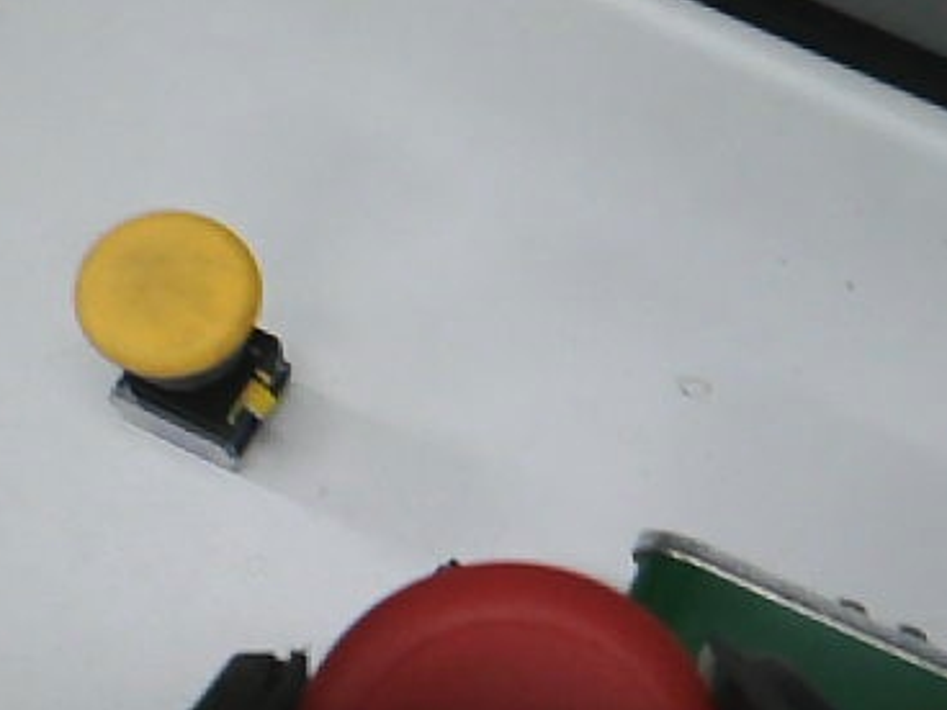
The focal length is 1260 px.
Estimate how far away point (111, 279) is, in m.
0.264
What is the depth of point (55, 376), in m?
0.333
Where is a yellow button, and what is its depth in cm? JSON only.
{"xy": [171, 286], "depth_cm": 26.4}
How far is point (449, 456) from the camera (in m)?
0.335
